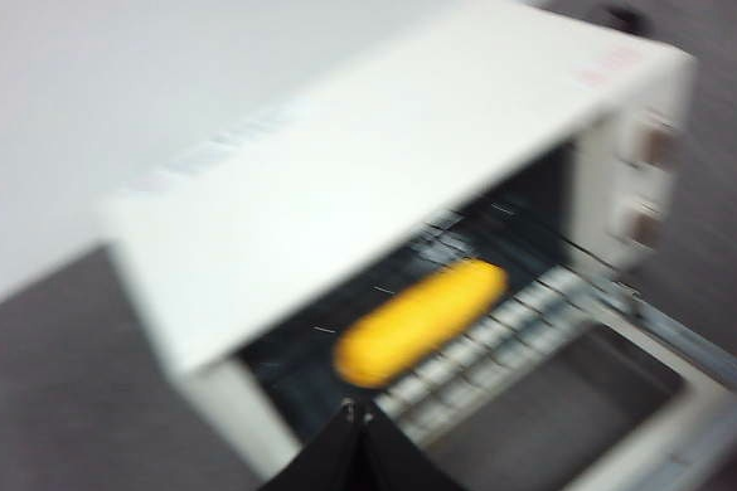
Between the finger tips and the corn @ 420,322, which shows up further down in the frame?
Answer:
the finger tips
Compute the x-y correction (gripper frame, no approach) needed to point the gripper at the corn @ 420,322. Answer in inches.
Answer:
right by 1.6 inches, down by 3.1 inches
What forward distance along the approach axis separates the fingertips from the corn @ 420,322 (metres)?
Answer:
~0.255 metres
